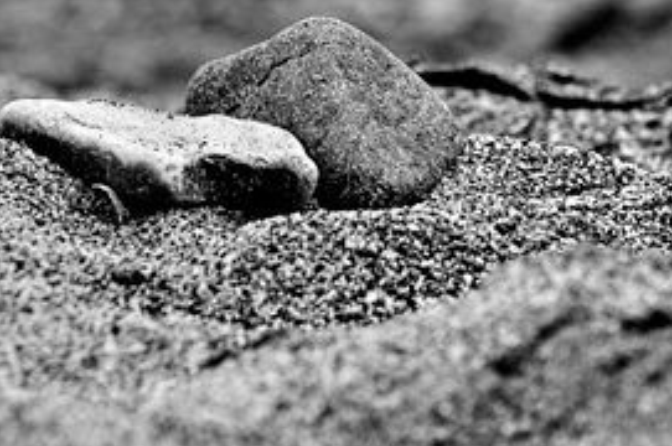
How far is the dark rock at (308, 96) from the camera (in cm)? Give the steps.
Edge pixels: (223, 56), (427, 195)
True span: about 5.8 cm
Span in the image = sqrt((427 - 223)^2 + (195 - 56)^2) = 247 px
Focal length: about 15040 px
Depth = focal length * true span / span in the image = 15040 * 5.8 / 247 = 353.2 cm
